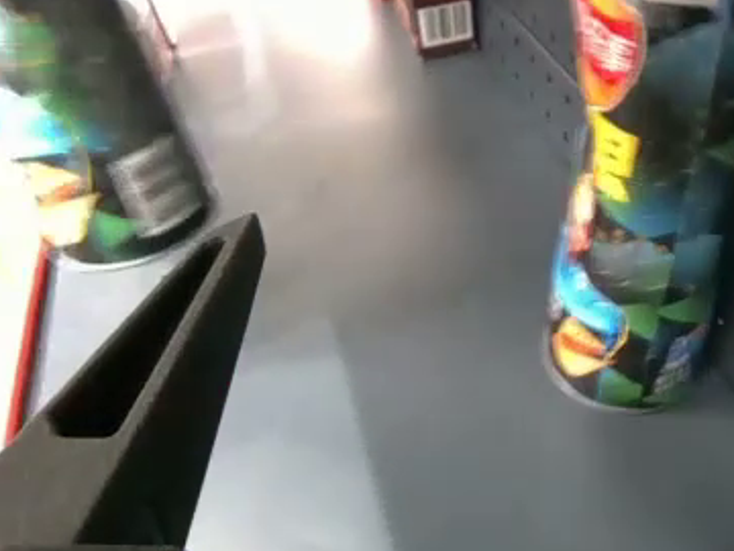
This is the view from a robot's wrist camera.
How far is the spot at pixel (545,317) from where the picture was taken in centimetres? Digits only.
32.2
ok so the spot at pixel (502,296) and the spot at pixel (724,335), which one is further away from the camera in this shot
spot at pixel (502,296)
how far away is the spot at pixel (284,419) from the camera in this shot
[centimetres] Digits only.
31.5
